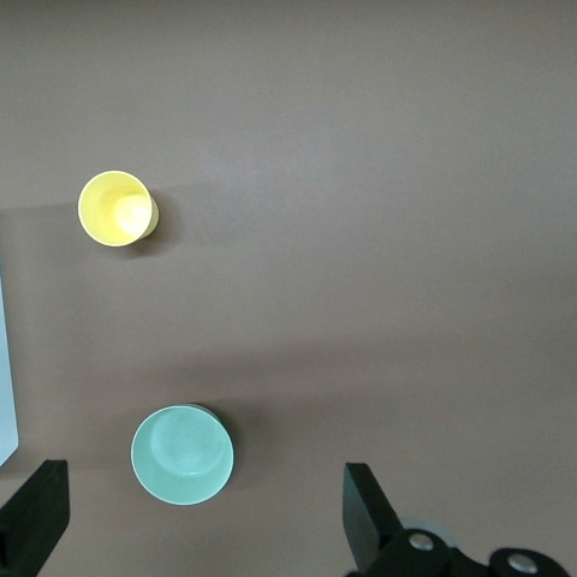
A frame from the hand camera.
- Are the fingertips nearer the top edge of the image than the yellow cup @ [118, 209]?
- no
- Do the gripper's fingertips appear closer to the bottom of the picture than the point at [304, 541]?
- no
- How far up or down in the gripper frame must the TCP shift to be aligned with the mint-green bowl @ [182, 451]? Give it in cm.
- down 17.2 cm
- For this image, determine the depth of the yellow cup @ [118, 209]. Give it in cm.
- 55.3 cm
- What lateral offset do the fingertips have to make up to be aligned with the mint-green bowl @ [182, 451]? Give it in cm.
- left 6.1 cm
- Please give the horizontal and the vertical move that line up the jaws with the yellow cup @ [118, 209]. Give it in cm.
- left 13.3 cm / up 12.7 cm
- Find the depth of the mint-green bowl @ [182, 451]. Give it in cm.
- 58.3 cm
